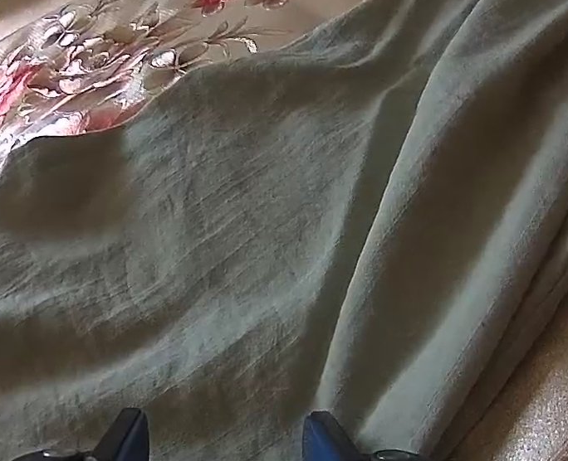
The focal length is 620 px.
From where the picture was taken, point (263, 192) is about 9.2 inches away.
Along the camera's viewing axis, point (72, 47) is 16.2 inches out.
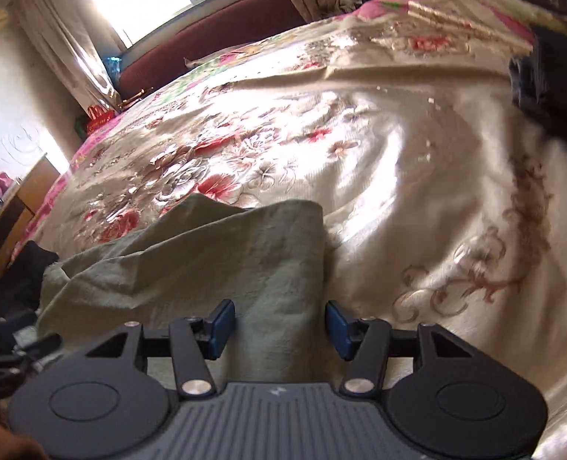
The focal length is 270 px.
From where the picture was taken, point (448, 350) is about 2.7 inches away.
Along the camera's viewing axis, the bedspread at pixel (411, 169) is 8.4 inches out.
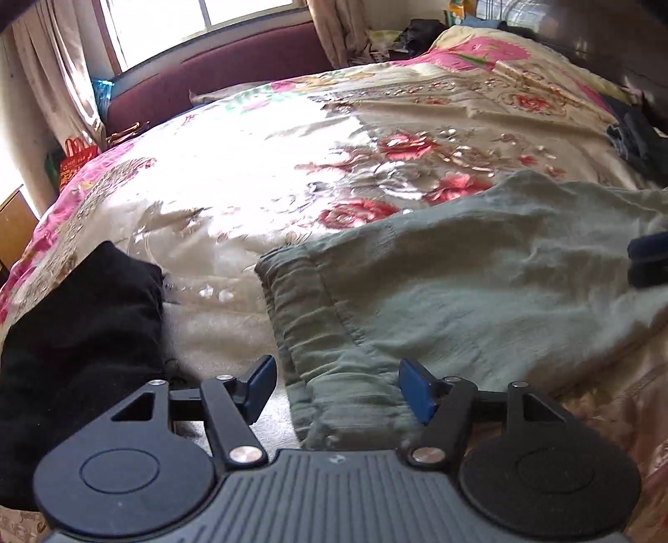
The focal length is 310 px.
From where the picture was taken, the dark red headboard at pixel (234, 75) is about 64.3 inches away.
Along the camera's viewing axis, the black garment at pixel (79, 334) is 7.5 inches out.
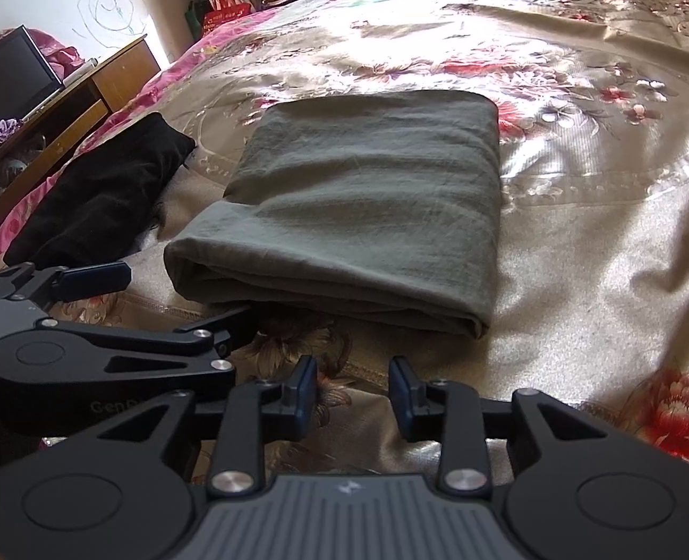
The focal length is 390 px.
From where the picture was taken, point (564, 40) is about 15.9 inches away.
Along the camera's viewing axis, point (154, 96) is 34.8 inches out.
